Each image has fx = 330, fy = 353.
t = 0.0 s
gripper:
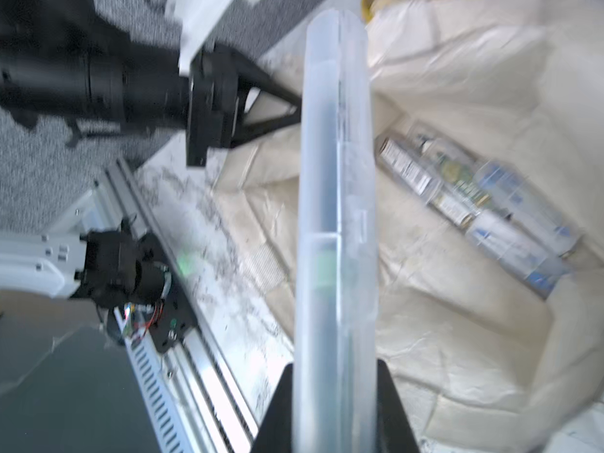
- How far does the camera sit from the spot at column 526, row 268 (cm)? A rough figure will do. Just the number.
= 33
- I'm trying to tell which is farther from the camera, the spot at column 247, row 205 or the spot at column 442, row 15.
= spot at column 247, row 205
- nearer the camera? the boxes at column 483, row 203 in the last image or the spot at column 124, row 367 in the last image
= boxes at column 483, row 203 in the last image
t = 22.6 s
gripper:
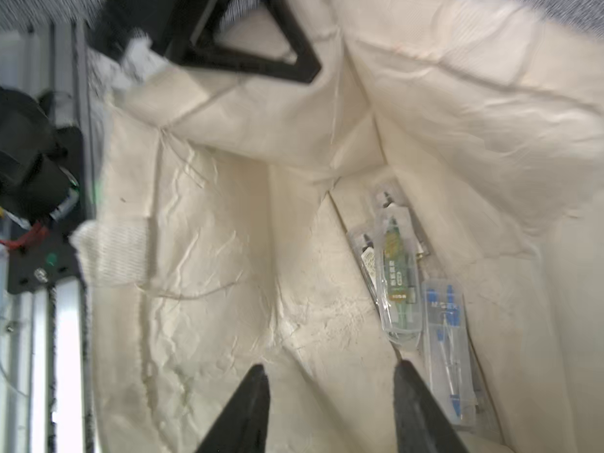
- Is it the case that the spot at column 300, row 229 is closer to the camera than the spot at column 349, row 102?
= no
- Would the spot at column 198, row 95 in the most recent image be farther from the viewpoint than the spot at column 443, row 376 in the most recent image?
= no
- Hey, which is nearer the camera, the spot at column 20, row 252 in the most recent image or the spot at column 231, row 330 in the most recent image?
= spot at column 231, row 330 in the most recent image
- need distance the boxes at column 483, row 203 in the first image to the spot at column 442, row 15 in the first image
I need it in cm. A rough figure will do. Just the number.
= 20
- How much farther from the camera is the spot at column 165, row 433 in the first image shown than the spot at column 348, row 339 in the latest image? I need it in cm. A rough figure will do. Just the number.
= 15
